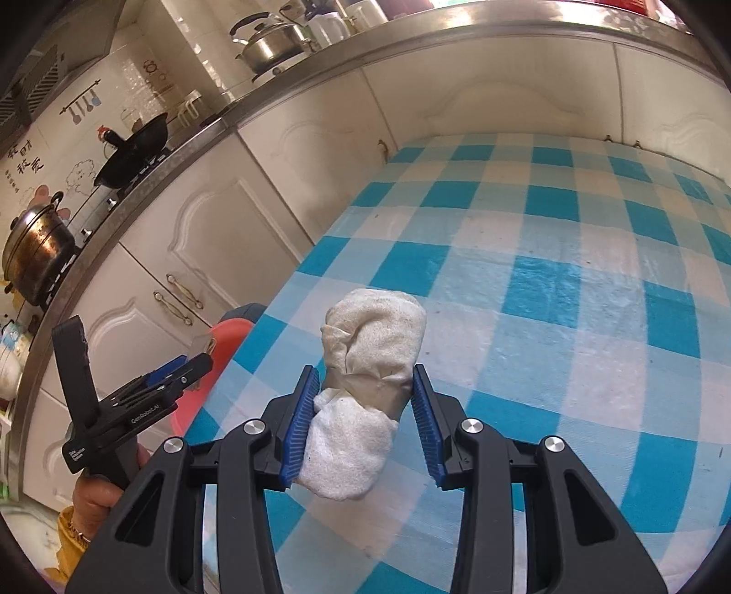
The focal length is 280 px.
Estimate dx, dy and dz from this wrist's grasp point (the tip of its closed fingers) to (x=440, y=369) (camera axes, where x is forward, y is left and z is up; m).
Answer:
(0.038, -0.044, -0.005)

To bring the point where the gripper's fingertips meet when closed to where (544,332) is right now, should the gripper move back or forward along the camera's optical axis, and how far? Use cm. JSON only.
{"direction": "forward", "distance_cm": 2.3}

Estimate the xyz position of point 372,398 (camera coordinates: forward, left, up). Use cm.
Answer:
(10.6, -0.2, -3.7)

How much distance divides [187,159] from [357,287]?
58.9cm

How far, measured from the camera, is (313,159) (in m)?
0.586

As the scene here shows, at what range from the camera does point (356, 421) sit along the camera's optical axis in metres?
0.096

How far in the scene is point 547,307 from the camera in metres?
0.161

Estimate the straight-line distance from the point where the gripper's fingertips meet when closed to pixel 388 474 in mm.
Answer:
62

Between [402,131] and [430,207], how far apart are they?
0.839 ft

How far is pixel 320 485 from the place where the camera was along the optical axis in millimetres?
82

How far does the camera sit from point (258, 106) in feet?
1.581

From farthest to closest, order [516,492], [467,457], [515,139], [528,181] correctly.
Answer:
[515,139]
[528,181]
[516,492]
[467,457]

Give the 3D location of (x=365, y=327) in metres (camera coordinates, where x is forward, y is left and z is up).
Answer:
(0.121, 0.001, -0.010)

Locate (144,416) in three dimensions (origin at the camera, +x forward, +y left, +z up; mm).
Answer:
(143, 161, -82)

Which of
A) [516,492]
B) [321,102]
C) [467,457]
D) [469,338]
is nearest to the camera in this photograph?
[467,457]

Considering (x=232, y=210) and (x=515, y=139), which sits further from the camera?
(x=232, y=210)

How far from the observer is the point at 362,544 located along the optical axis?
0.113 metres

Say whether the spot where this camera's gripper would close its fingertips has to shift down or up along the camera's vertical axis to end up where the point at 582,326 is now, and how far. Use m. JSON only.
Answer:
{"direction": "up", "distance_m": 0.021}

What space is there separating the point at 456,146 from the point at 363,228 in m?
0.210

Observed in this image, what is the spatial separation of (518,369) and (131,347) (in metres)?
0.731

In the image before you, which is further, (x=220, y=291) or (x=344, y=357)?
(x=220, y=291)

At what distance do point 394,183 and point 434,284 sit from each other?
0.628ft

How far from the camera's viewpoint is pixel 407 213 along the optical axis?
286 millimetres

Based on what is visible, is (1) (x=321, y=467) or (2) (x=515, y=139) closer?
(1) (x=321, y=467)

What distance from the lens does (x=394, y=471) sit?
0.138 m

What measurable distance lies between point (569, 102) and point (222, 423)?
0.564m

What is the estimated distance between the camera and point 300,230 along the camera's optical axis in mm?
856
